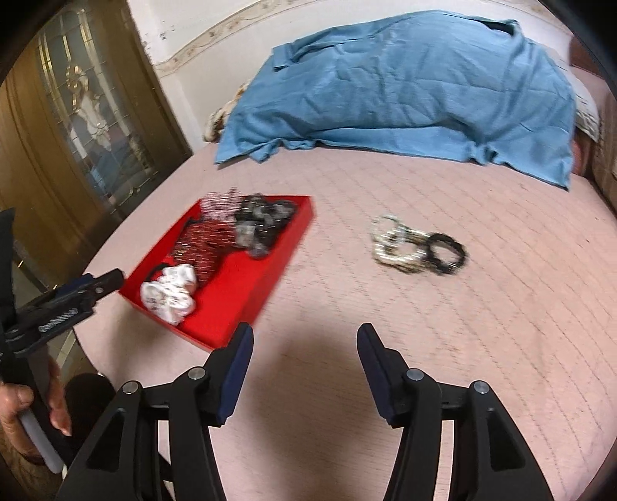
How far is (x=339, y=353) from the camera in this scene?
7.82 inches

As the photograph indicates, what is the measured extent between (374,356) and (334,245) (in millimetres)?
217

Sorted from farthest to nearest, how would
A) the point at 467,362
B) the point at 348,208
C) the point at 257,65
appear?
1. the point at 257,65
2. the point at 348,208
3. the point at 467,362

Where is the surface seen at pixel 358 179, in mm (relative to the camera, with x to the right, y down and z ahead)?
(95, -153, 387)

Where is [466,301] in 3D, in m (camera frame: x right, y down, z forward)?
(0.163, 0.035, 0.196)

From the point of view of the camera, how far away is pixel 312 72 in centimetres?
49.5

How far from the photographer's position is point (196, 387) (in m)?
0.066

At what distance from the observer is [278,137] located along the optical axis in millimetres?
570

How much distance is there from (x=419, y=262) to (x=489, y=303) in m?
0.091

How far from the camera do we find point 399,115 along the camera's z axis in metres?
0.411

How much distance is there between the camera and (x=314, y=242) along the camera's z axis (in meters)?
0.306

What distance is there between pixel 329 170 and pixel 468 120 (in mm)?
332

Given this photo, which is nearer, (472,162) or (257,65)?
(472,162)

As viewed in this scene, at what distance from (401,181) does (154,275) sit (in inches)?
17.20

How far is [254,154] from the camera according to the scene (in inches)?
21.95

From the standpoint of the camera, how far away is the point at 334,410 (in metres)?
0.163

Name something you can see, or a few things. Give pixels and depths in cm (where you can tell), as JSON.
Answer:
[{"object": "blue cloth", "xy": [405, 89], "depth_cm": 36.3}, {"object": "red tray", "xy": [269, 265], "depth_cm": 24.8}, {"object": "red patterned scrunchie", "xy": [204, 239], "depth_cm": 28.3}, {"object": "white scrunchie", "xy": [169, 292], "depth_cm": 24.6}, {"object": "dark scrunchie", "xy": [262, 223], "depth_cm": 28.5}, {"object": "black bracelet", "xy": [447, 248]}]
